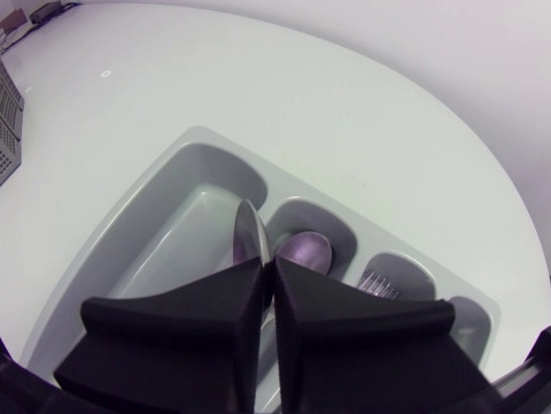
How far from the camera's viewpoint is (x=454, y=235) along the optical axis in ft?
0.734

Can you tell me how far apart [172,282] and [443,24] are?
467 millimetres

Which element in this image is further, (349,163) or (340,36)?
(340,36)

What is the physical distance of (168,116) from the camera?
26.8 centimetres

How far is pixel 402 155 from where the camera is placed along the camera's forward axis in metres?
0.263

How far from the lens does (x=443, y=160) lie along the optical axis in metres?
0.267

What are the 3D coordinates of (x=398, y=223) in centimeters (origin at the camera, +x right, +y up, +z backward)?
(11.6, -1.7, -22.6)

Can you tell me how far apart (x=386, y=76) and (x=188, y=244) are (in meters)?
0.354

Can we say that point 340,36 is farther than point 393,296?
Yes

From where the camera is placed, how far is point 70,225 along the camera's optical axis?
0.660ft

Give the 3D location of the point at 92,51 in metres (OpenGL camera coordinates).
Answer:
(-0.363, 0.303, -0.352)

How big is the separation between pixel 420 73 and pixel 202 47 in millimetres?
357

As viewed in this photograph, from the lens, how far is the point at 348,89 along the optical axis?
309 mm

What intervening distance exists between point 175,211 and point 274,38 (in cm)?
32.7

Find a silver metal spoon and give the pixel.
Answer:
(249, 235)

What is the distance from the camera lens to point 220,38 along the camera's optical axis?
1.169ft

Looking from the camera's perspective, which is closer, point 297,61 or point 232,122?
point 232,122

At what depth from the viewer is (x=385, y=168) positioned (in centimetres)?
25.4
